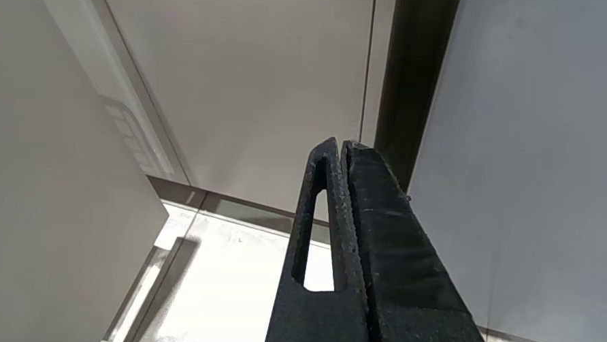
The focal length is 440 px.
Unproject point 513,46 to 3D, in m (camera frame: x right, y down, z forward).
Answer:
(0.140, -0.083, 0.291)

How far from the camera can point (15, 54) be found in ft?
1.40

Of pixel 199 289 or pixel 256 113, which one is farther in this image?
pixel 199 289

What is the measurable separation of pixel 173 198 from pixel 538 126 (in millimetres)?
743

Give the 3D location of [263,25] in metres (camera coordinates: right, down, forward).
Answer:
(-0.042, -0.152, 0.461)

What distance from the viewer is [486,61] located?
308 millimetres

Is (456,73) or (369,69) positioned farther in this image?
(369,69)

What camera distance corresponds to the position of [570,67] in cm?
28.6

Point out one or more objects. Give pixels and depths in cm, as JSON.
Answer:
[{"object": "grey cabinet doors", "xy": [254, 47], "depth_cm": 49.0}]

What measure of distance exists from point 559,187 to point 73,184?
53.6 cm

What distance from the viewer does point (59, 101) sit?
19.42 inches

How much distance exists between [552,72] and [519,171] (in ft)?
0.36

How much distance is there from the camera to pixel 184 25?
1.626 ft

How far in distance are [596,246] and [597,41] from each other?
0.24m

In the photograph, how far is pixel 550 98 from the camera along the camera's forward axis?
0.31 meters

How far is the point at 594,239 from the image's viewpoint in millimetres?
414

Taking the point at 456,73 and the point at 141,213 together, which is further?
the point at 141,213

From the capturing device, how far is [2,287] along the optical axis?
481 mm
